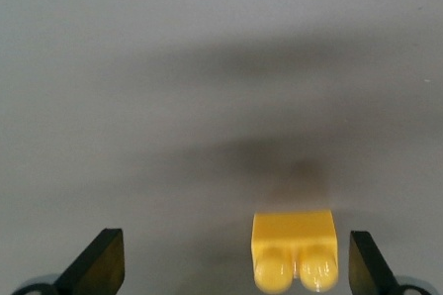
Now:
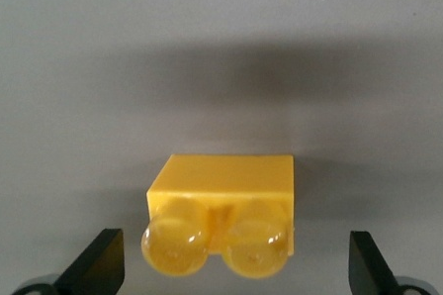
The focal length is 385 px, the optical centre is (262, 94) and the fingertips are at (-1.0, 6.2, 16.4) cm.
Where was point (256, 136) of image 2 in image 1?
[307, 199]
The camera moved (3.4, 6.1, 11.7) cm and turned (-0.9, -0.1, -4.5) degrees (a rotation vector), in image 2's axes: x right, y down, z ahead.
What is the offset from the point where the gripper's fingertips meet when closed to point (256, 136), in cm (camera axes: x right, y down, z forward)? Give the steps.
In image 1: (307, 199)
Lens distortion: small
Corrected for the turn = (307, 199) rotated by (0.9, 0.1, 4.5) degrees = (299, 196)
Disparity in y = 196 − 136 = 60 px
Pixels from centre = 196 − 94 = 102 px
Depth = (focal length × move down − pixels from centre × move ahead) ÷ disparity = (385 × 6.1 − 102 × 11.7) ÷ 60 = (2348.5 − 1193.4) ÷ 60 = 1155.1 ÷ 60 = 19.3 cm
Right of the camera = (x − centre x) × depth ÷ focal length = (256 − 262) × 19.3 ÷ 385 = -0.3 cm
Down from the camera = (y − centre y) × depth ÷ focal length = (136 − 94) × 19.3 ÷ 385 = 2.1 cm
Offset = (right, down, depth) − fingertips = (-0.3, 2.1, 19.3) − (-1.0, 6.2, 16.4) = (0.7, -4.1, 2.9) cm
Would the fingertips close on that exact spot? no
